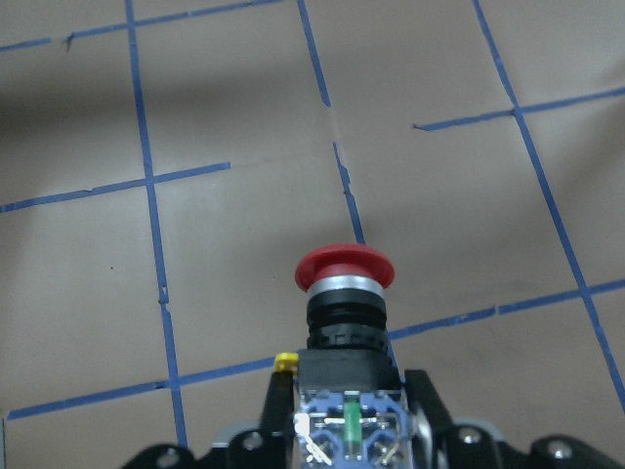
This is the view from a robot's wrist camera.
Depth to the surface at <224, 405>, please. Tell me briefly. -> The surface at <224, 405> appears at a camera distance of 494 mm.
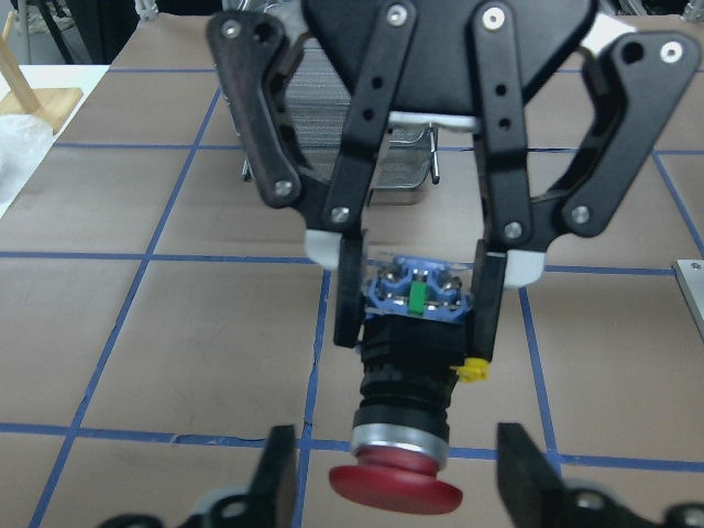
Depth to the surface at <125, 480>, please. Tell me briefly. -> The surface at <125, 480> appears at a camera distance of 484 mm.
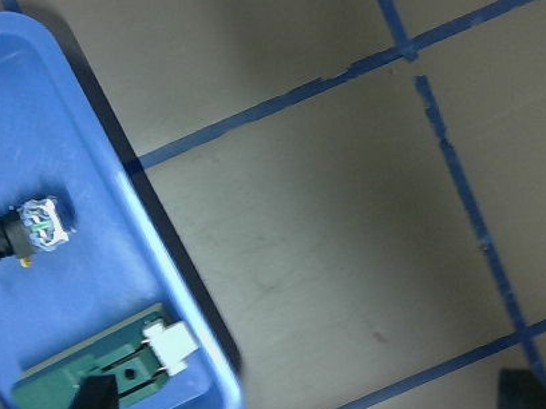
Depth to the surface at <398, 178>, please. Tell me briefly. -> The surface at <398, 178> appears at a camera distance of 455 mm.
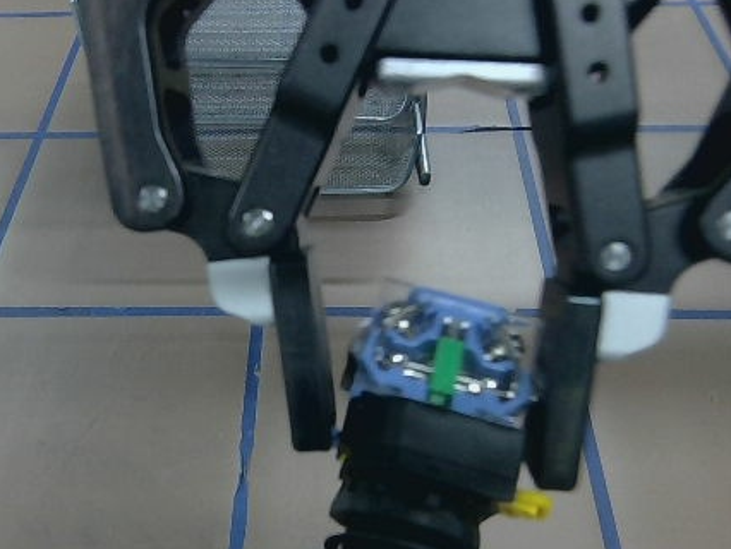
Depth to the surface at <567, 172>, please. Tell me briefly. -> The surface at <567, 172> appears at a camera distance of 140 mm.
